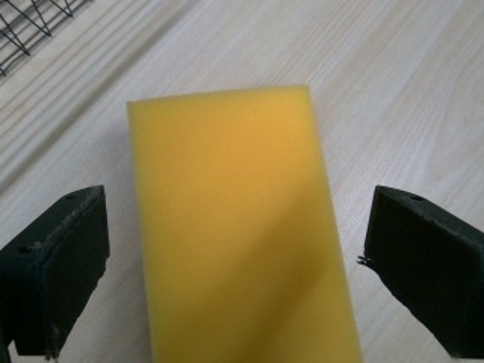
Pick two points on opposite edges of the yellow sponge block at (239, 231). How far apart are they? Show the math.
True span ≈ 6.7 cm
Opposite edges: (142, 241), (334, 222)
Span in pixels = √((334 − 142)² + (241 − 222)²) = 193 px
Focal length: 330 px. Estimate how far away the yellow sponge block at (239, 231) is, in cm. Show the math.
Depth = focal length × true span / span in pixels = 330 × 6.7 / 193 = 11.5 cm
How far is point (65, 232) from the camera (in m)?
0.073
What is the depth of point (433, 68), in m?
0.173
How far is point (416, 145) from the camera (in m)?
0.164
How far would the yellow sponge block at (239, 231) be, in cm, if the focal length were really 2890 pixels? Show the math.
Depth = focal length × true span / span in pixels = 2890 × 6.7 / 193 = 100.3 cm
